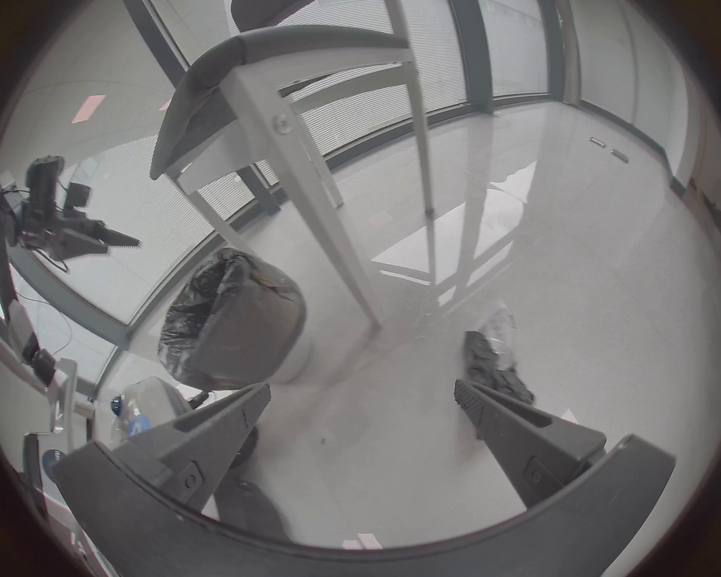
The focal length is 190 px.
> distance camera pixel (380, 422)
30.8 centimetres
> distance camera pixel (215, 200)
79.3 centimetres
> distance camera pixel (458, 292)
38.3 centimetres
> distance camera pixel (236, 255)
27.6 centimetres
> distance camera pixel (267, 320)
25.7 centimetres
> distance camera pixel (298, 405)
37.1 centimetres
